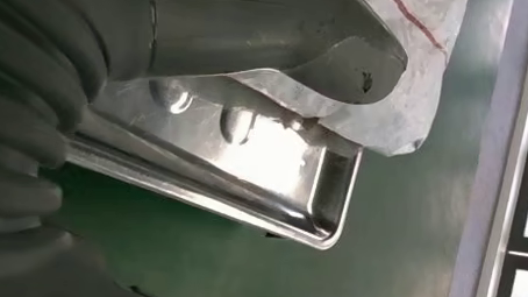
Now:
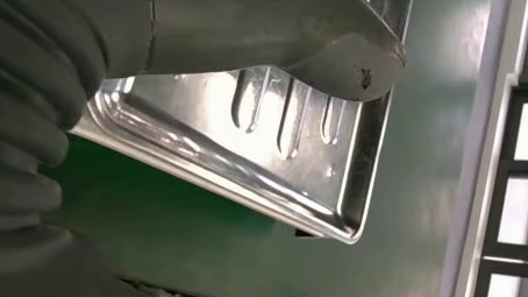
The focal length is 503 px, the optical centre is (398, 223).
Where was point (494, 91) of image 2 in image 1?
[525, 80]
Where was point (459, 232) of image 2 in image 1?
[482, 227]
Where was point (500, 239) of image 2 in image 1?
[527, 234]
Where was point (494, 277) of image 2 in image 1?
[519, 273]
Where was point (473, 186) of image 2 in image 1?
[500, 179]
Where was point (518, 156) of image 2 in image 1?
out of view
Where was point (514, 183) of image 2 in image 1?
out of view
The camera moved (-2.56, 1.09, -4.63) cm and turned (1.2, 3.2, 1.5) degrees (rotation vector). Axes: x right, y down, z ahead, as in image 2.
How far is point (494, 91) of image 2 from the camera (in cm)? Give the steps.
In image 1: (525, 80)
Lens distortion: small
Corrected for the turn = (525, 80) rotated by (-1.2, -3.2, -1.5) degrees = (491, 90)
Disparity in x = 491 − 494 = -3 px, too small to triangulate
Depth by eye ≈ 314.5 cm
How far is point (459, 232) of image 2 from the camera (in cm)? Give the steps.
In image 1: (482, 227)
Lens distortion: small
Corrected for the turn = (482, 227) rotated by (-1.2, -3.2, -1.5) degrees = (454, 236)
Disparity in x = 454 − 459 = -5 px, too small to triangulate
Depth by eye ≈ 291.9 cm
